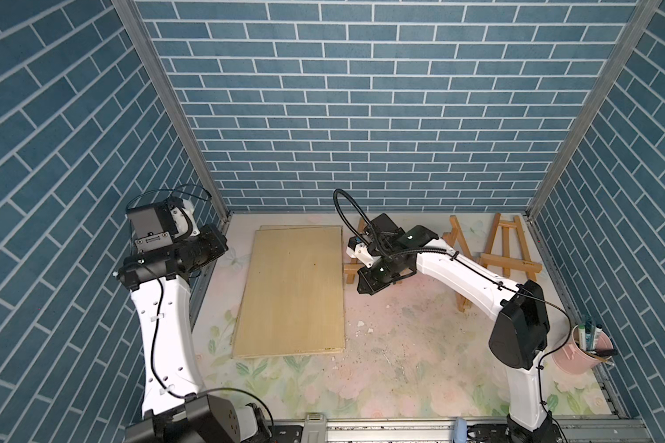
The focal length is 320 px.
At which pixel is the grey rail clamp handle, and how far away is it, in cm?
(313, 432), 73.9 cm
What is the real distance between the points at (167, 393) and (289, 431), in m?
0.464
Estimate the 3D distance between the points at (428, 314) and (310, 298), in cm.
35.8
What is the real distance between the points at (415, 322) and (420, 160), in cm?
52.6
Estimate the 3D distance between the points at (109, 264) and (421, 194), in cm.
94.3
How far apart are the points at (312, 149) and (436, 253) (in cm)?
63.8
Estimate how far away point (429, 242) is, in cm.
62.2
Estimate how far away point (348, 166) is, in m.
1.108
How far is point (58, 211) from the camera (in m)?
0.592
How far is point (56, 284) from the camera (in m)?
0.586
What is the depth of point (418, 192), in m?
1.198
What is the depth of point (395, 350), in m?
0.900
